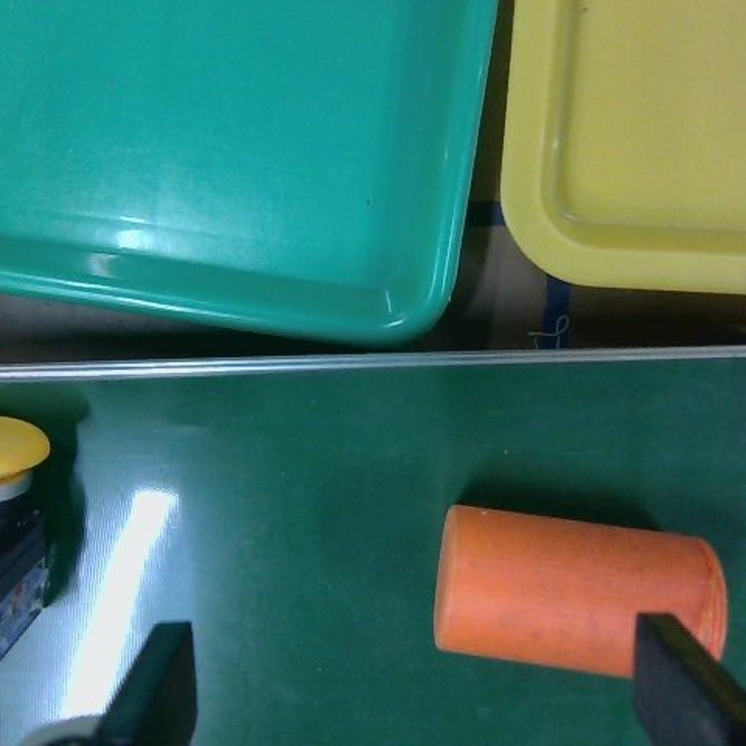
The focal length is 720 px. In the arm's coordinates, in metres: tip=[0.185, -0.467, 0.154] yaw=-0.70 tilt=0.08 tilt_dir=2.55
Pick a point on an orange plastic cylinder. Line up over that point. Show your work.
Orange plastic cylinder: at (533, 589)
Going straight down, the gripper lands at: (412, 511)
Gap right in the picture ≈ 0.037 m
Gap up in the picture ≈ -0.016 m
Picture right, in the arm's axes = (cos(yaw), sin(yaw)) = (cos(-0.70), sin(-0.70)) = (0.765, -0.644)
Picture up, in the arm's axes = (-sin(yaw), cos(yaw)) = (0.644, 0.765)
Move = gap right * picture right + gap up * picture up = 0.037 * (0.765, -0.644) + (-0.016) * (0.644, 0.765) = (0.018, -0.036) m
Target = tip + move = (0.185, -0.467) + (0.018, -0.036) = (0.203, -0.503) m
Length of the move = sqrt(0.018^2 + (-0.036)^2) = 0.040 m
Already lined up (within 0.02 m)? 0.040 >= 0.02, so no
